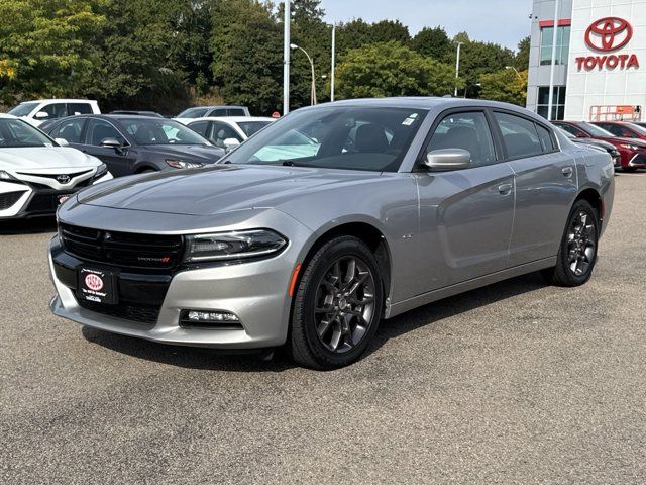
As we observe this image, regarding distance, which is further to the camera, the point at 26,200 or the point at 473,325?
the point at 26,200

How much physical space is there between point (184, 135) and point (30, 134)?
232 centimetres

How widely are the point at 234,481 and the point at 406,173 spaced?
235 centimetres

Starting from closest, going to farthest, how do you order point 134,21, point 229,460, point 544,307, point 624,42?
point 229,460, point 544,307, point 624,42, point 134,21

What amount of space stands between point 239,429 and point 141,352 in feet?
4.14

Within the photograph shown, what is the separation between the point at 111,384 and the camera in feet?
12.7

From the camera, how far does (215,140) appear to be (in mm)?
14562

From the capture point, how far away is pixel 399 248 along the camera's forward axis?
14.4ft

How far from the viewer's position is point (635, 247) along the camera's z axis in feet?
27.9

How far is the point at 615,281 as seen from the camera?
21.6 feet

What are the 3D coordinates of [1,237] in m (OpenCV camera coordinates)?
(-3.85, -0.05, 8.92)

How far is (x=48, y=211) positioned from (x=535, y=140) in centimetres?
589

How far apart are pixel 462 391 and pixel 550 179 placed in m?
2.51

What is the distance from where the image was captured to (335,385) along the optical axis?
3.90 metres

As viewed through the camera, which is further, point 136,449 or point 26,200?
point 26,200

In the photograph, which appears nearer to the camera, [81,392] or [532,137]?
[81,392]

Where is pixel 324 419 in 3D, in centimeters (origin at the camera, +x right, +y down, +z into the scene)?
(1, 82, 346)

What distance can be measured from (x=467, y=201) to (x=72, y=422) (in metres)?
2.78

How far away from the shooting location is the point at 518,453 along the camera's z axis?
10.3 feet

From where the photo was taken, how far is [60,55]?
1287 inches

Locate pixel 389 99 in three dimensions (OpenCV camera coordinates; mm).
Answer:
(493, -1065, 5551)

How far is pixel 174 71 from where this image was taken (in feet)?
258

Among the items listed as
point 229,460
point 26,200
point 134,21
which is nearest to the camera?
point 229,460
